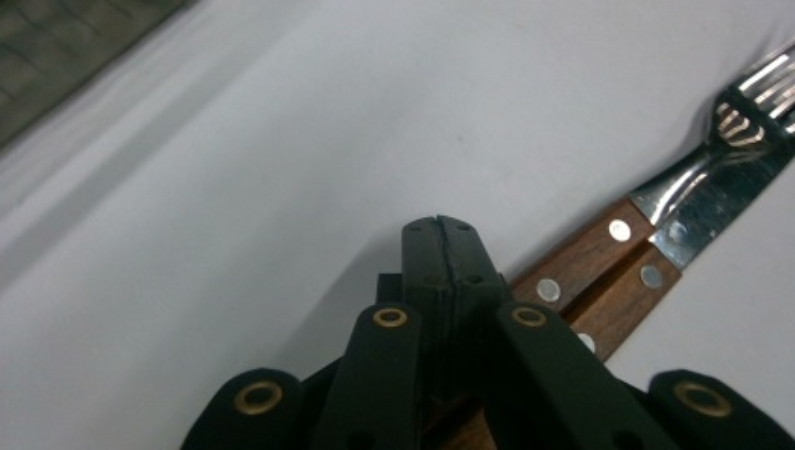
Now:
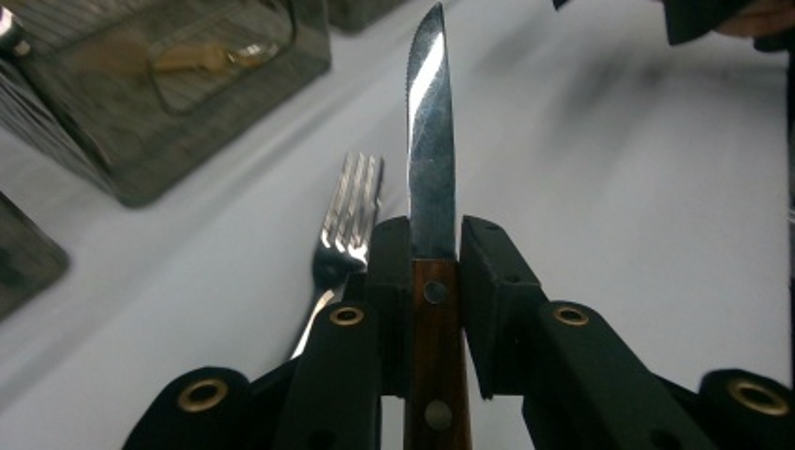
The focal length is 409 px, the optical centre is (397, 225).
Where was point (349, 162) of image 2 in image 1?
out of view
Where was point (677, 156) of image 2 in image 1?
out of view
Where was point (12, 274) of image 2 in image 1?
out of view
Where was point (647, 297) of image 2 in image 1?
out of view
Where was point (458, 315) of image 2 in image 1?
moved
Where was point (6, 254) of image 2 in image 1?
out of view
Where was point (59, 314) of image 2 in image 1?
[205, 36]
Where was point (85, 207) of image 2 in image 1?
out of view
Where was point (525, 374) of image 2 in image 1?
on the gripper
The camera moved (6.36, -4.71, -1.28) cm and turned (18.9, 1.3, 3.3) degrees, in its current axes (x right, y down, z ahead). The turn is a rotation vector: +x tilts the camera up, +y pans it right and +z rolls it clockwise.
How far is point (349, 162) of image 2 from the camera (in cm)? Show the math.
Same point in image 1: out of view, so can't triangulate
Depth ≈ 21.4 cm
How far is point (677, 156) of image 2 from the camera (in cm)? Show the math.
Same point in image 1: out of view, so can't triangulate
Depth ≈ 23.0 cm
